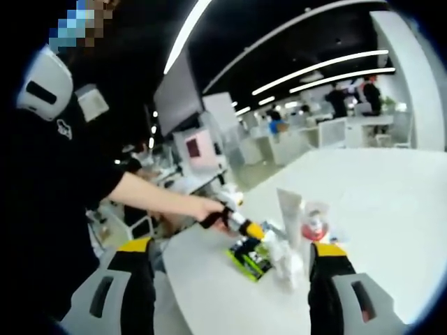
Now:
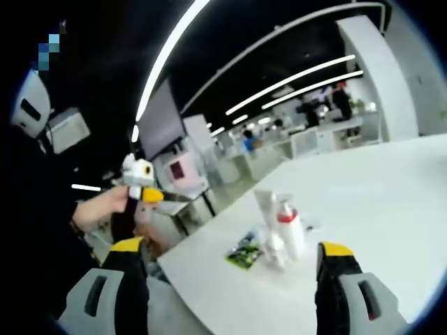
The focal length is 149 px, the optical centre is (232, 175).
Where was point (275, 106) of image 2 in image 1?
[303, 91]
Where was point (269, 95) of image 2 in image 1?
[297, 79]
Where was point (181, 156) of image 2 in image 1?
[198, 135]
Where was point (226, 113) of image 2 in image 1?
[253, 93]
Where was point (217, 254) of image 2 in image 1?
[224, 255]
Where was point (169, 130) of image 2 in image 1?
[186, 108]
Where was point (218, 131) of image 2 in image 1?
[244, 111]
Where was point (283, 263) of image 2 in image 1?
[297, 285]
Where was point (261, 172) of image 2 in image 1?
[284, 156]
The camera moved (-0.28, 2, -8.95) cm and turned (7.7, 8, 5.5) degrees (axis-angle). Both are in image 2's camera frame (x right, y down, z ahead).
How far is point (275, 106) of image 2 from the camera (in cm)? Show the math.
In image 1: (303, 91)
Lens distortion: too large to triangulate
Depth ≈ 479.8 cm
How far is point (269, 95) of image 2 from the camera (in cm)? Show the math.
In image 1: (297, 79)
Lens distortion: too large to triangulate
Depth ≈ 469.1 cm
